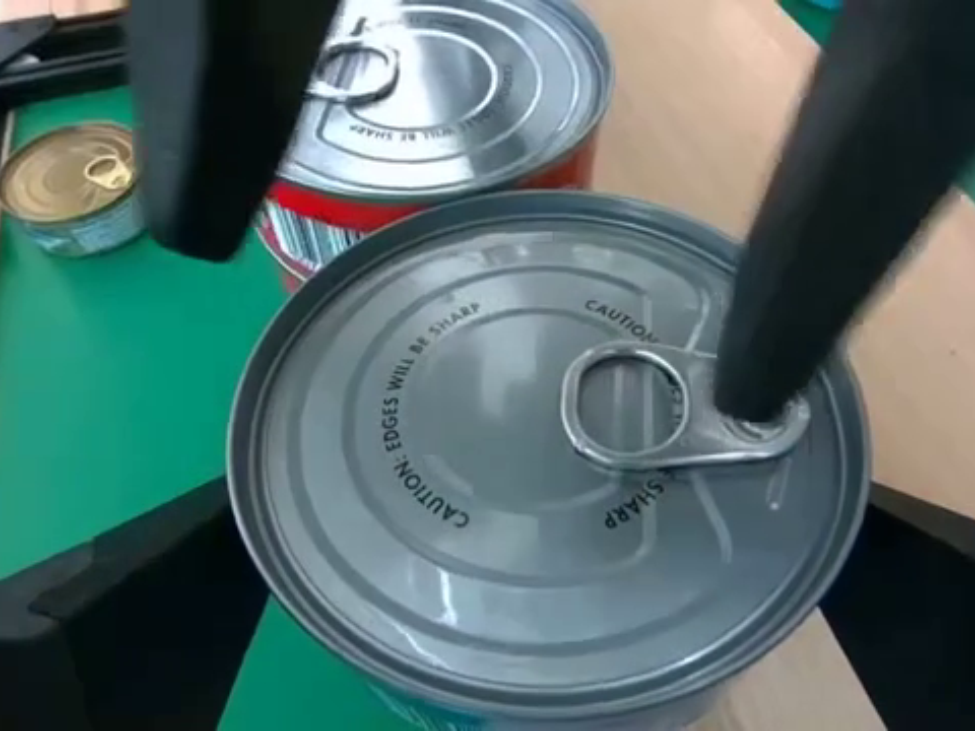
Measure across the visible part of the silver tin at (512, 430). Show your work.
Actual span ≈ 7.4 cm
Opposite edges: (337, 258), (750, 663)
Span in pixels = √((750 − 337)² + (663 − 258)²) = 578 px
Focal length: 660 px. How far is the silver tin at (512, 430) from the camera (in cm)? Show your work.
Depth = focal length × actual span / span in pixels = 660 × 7.4 / 578 = 8.4 cm
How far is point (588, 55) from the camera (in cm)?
14.4
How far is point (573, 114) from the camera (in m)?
0.133
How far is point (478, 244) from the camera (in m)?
0.100
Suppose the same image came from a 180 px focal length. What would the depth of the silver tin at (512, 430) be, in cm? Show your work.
Depth = focal length × actual span / span in pixels = 180 × 7.4 / 578 = 2.3 cm
